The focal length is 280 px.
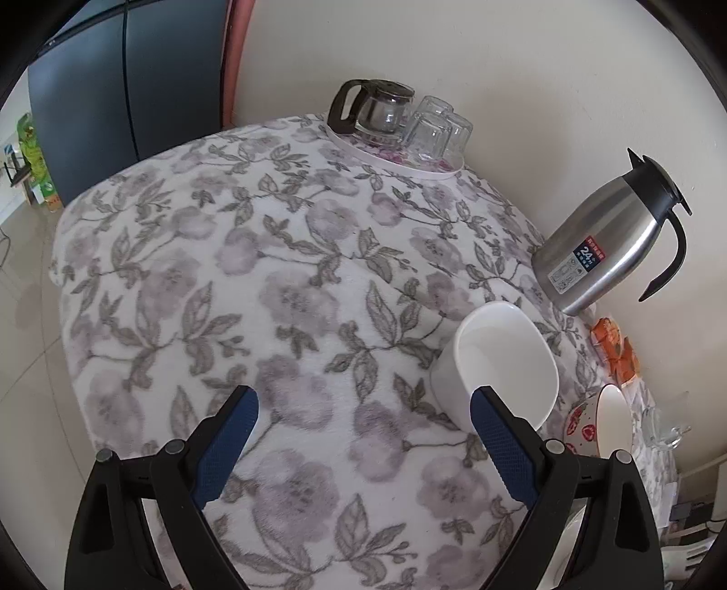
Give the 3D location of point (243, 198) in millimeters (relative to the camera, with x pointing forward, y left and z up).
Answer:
(288, 140, 135)

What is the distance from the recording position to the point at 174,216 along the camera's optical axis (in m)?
0.253

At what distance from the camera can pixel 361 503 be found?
0.574 ft

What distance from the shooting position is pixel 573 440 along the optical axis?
219 millimetres

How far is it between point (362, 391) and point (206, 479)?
6.46 inches

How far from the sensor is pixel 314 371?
217mm

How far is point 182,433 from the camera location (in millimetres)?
164

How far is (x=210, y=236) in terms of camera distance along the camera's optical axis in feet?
0.826

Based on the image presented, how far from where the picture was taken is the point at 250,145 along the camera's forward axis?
0.349 metres

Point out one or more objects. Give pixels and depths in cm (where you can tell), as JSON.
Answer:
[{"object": "red-rimmed bowl", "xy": [604, 424]}, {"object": "plain white bowl", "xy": [504, 363], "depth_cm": 25.5}, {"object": "steel thermos jug", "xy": [609, 245]}]

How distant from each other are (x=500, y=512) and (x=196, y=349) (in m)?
0.308

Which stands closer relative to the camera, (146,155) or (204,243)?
(204,243)

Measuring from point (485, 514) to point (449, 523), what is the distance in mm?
40

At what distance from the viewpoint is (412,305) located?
271 millimetres

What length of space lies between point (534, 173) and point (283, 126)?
1.559 ft

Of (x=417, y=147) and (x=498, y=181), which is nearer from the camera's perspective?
(x=417, y=147)

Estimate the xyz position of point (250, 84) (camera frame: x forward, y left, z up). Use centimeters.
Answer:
(83.2, 48.5, 99.0)

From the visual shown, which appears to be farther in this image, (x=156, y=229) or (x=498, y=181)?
(x=498, y=181)
